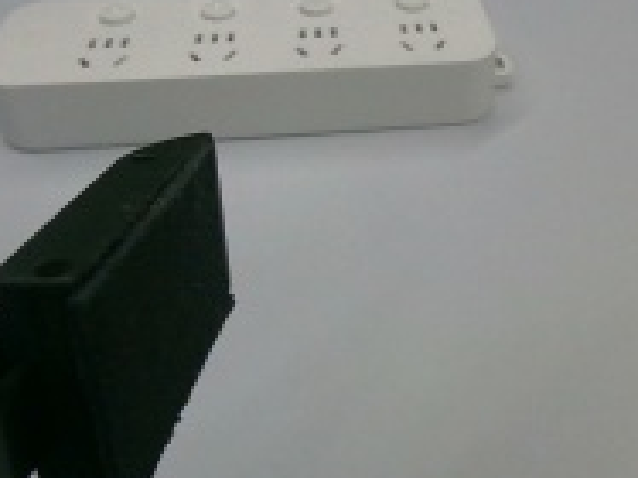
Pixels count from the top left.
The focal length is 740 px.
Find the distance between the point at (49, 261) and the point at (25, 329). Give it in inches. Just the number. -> 0.3
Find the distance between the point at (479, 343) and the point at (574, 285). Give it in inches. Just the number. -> 1.7
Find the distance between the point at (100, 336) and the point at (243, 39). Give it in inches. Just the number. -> 9.8
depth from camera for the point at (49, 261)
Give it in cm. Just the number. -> 8.0
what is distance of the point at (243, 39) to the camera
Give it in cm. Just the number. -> 31.0
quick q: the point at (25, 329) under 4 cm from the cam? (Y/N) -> N.
